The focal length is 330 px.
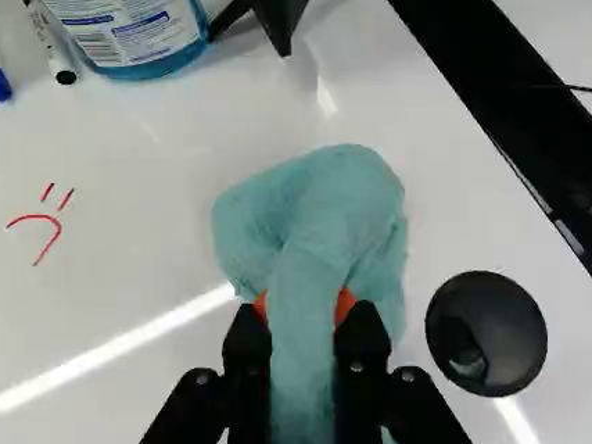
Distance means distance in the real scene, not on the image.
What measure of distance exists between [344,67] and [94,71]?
0.730 ft

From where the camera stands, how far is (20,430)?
0.774 ft

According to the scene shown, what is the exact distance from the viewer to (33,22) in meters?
0.321

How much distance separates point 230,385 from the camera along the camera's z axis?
0.121 metres

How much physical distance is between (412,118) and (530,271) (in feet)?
0.521

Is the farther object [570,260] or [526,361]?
[570,260]

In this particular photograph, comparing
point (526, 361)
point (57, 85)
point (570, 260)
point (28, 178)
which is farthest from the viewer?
point (57, 85)

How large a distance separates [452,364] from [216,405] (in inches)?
7.45

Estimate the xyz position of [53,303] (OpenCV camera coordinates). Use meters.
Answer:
(-0.189, 0.064, 0.260)

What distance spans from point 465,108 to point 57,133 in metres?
0.362

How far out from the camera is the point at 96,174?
28.9cm

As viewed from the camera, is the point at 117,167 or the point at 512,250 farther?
the point at 117,167

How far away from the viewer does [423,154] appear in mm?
284

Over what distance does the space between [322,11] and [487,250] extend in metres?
0.269

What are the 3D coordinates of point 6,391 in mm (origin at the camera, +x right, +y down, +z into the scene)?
(-216, 127, 244)

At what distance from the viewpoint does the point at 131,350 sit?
24.9cm

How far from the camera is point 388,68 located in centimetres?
30.8

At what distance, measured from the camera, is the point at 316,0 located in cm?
33.2

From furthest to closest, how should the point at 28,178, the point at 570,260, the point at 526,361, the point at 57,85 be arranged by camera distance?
the point at 57,85, the point at 28,178, the point at 570,260, the point at 526,361

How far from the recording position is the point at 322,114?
0.976ft

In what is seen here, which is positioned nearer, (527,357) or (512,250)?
(527,357)

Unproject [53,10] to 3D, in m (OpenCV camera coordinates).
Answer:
(-0.170, -0.148, 0.239)

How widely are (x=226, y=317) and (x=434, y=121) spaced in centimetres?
24.1
